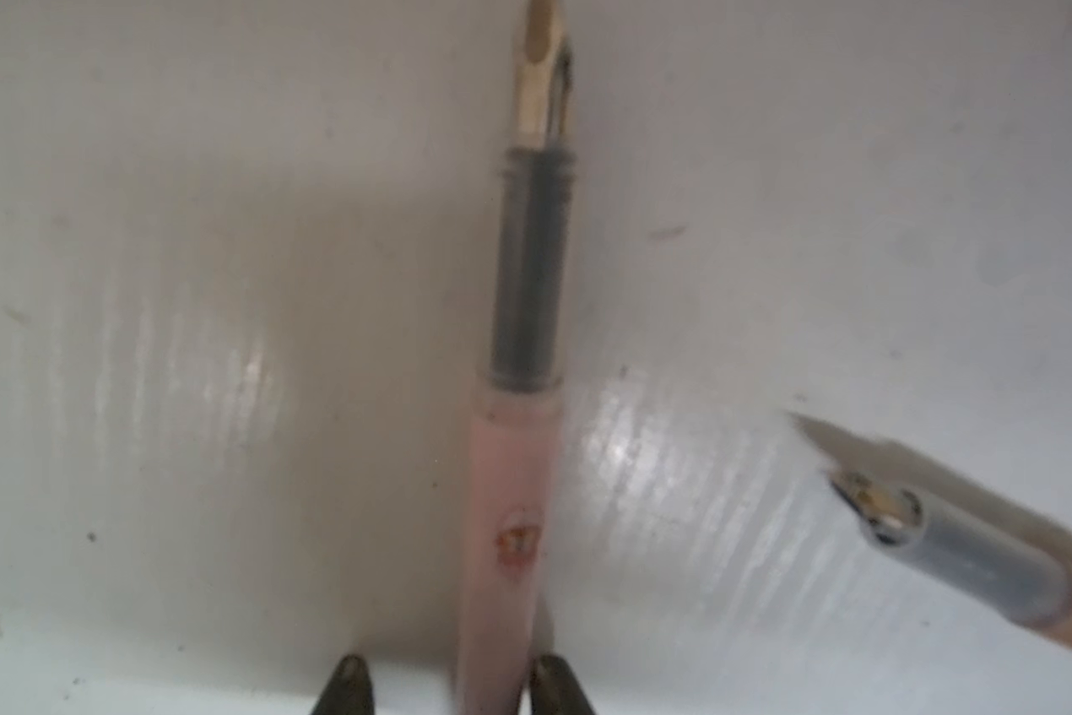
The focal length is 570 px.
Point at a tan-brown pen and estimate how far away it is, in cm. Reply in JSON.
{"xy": [1048, 590], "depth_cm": 8.1}
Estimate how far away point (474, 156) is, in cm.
6.5
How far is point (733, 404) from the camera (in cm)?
7.9
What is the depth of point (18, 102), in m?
0.062
